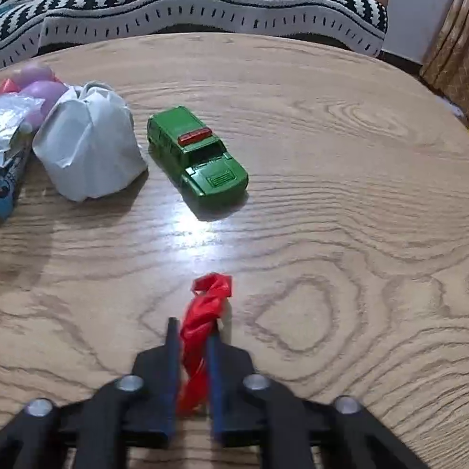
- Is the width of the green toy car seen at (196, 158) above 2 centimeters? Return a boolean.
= true
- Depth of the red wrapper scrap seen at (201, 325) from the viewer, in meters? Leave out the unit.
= 0.107
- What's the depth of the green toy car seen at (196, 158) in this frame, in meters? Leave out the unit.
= 0.158
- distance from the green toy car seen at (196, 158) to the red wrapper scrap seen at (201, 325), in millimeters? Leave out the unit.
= 95
